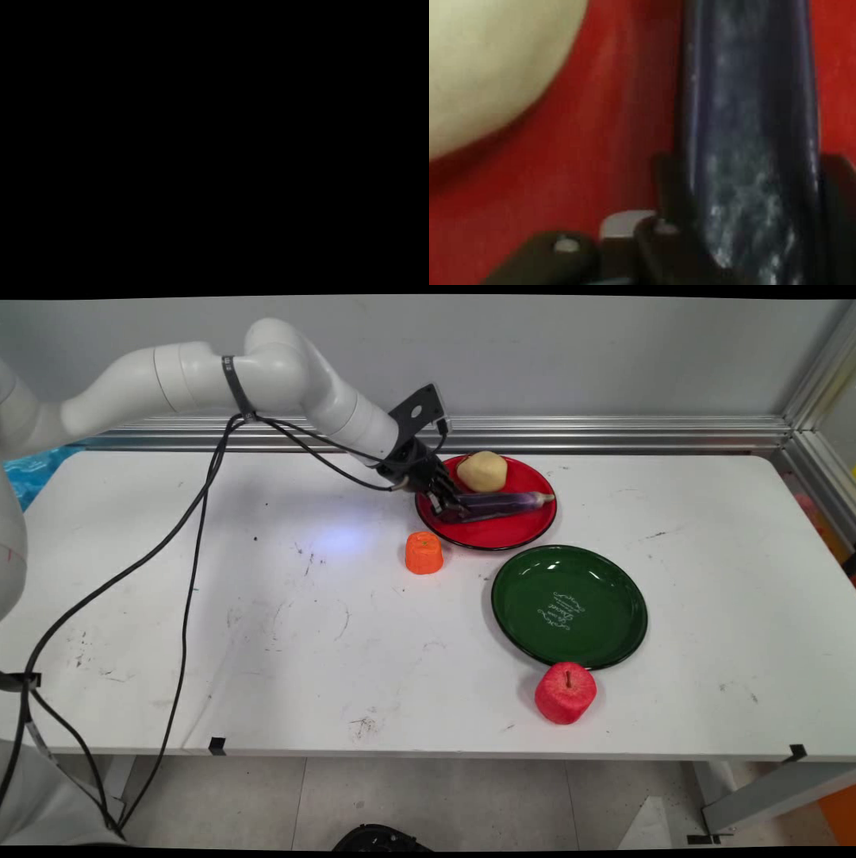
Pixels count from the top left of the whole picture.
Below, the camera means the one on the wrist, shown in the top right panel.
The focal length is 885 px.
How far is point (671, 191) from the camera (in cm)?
15.4
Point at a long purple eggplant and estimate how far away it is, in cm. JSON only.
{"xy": [752, 43], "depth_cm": 18.7}
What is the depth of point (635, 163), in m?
0.242
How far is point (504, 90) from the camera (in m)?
0.214
